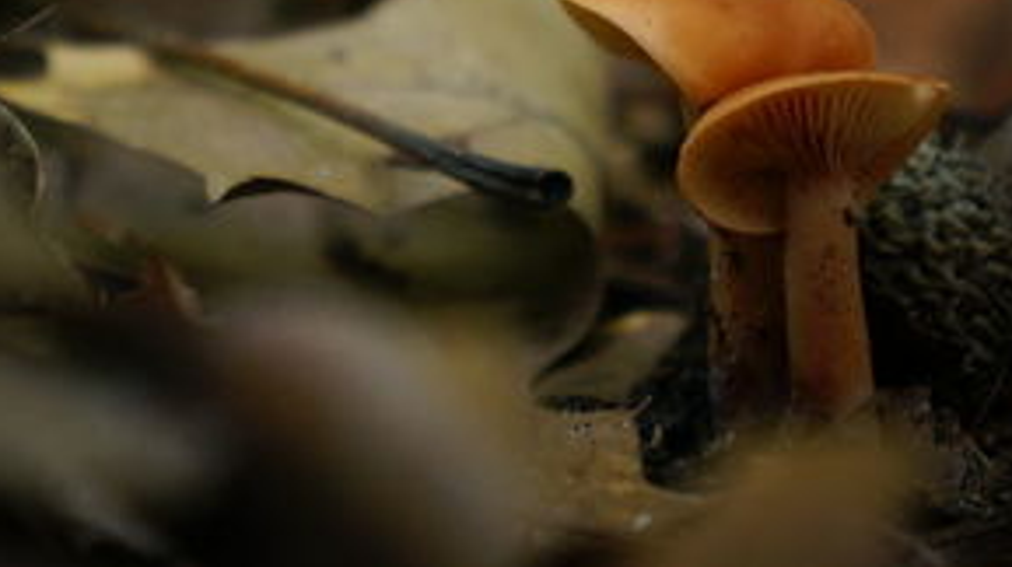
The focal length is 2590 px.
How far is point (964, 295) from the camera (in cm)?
29.8
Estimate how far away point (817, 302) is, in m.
0.287
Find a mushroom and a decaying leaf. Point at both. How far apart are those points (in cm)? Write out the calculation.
Mushroom: pixel (705, 71), depth ~ 27.6 cm
Decaying leaf: pixel (379, 64), depth ~ 35.1 cm
Difference in the image plane ~ 3.6 cm
Depth difference = 35.1 - 27.6 = 7.5 cm
Straight-line distance = sqrt(difference in the image plane**2 + depth difference**2) = sqrt(3.6**2 + 7.5**2) = 8.3 cm
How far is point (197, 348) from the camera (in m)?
0.240
